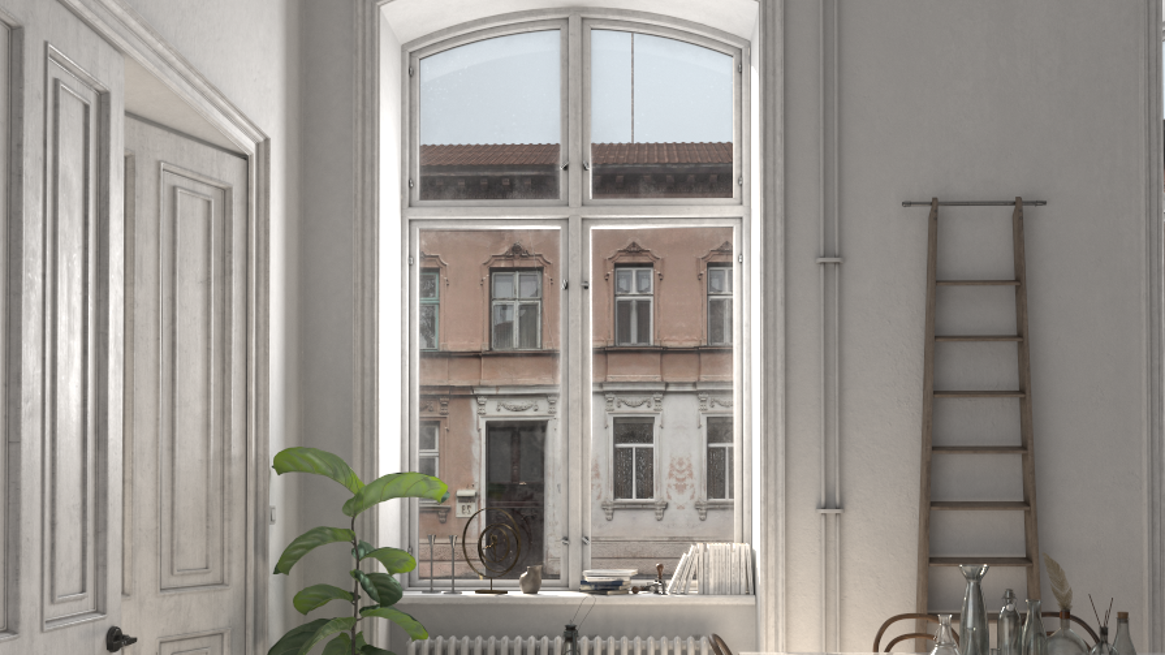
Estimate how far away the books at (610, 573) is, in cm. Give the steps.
Opposite edges: (582, 574), (637, 573)
Physical span ~ 26.9 cm
Apparent span = sqrt((637 - 582)**2 + (574 - 573)**2) = 55 px
Focal length ~ 1150 px
Depth = focal length * physical span / apparent span = 1150 * 26.9 / 55 = 562.5 cm
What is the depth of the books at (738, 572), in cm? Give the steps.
Opposite edges: (735, 543), (741, 594)
Physical span ~ 25.4 cm
Apparent span = sqrt((741 - 735)**2 + (594 - 543)**2) = 51 px
Depth = focal length * physical span / apparent span = 1150 * 25.4 / 51 = 572.7 cm
